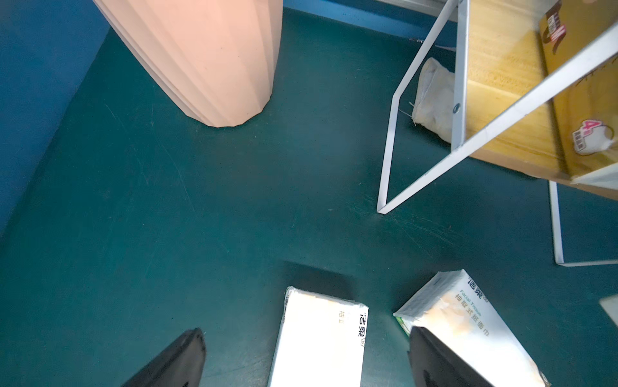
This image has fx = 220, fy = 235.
The approach-axis offset between the TCP and the cream-white tissue pack at x=323, y=331 is 7.8 centimetres.
Depth aside, aligning with the cream-white tissue pack at x=323, y=331 needs a move of 1.7 centimetres right and 11.8 centimetres down.
